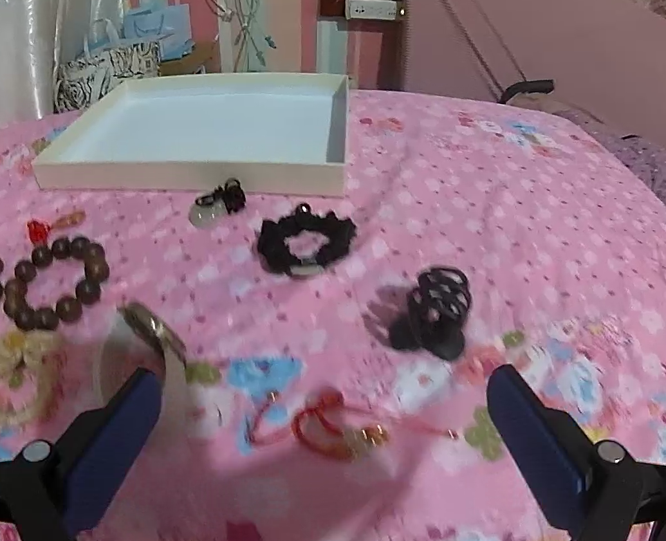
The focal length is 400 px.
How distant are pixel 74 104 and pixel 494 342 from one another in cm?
87.3

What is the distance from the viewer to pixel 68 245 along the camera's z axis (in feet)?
0.89

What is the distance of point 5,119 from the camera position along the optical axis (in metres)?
0.50

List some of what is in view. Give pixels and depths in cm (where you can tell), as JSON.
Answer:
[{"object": "red knotted cord", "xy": [340, 424]}, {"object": "white watch", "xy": [140, 345], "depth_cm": 22.1}]

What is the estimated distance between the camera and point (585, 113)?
3.389ft

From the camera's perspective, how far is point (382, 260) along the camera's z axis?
286 millimetres

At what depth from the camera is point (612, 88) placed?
0.99 metres

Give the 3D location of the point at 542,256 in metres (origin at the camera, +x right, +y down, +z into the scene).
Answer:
(0.171, -0.010, 0.293)

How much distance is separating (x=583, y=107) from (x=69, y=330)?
4.609 feet

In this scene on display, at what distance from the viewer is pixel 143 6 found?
86.9cm

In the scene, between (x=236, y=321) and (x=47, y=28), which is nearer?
(x=236, y=321)

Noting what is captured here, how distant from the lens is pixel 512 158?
1.297 feet

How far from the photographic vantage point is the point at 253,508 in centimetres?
15.9

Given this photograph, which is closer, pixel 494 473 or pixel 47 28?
pixel 494 473

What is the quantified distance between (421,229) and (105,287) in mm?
247

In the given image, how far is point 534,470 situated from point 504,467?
12.0 centimetres

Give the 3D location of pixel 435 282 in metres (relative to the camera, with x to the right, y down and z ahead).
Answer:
(0.057, 0.007, 0.216)

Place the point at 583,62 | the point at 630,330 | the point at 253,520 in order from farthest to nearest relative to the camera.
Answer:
the point at 583,62 > the point at 630,330 > the point at 253,520
